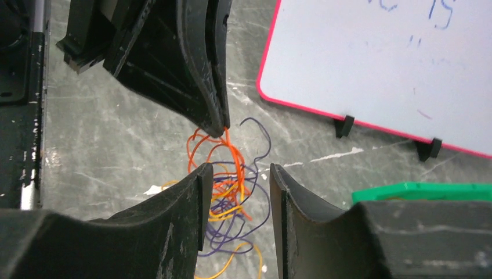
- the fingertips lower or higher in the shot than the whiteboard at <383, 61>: lower
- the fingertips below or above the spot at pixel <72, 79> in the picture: below
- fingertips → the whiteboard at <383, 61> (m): 0.326
